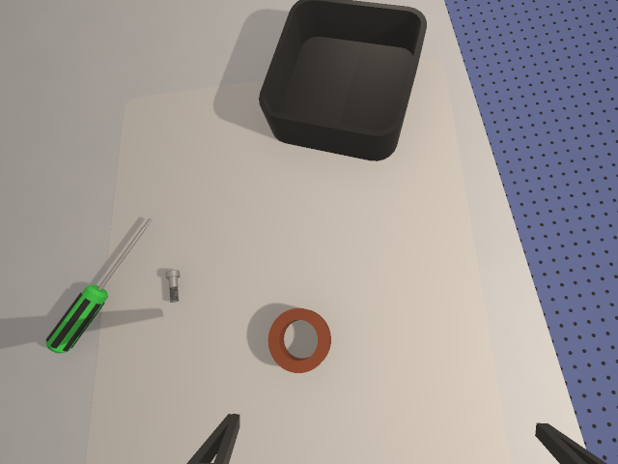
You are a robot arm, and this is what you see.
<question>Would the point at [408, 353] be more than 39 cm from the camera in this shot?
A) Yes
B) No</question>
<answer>B)</answer>
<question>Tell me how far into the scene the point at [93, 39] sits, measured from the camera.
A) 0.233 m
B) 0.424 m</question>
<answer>B)</answer>
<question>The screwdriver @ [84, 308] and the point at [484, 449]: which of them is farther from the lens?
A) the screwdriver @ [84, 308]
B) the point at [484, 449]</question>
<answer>A)</answer>
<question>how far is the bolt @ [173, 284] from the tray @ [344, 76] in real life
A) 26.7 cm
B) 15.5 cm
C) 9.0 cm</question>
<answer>A)</answer>
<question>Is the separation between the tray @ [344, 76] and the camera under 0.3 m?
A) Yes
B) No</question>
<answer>B)</answer>
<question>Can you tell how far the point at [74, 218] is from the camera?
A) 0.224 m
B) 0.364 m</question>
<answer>B)</answer>
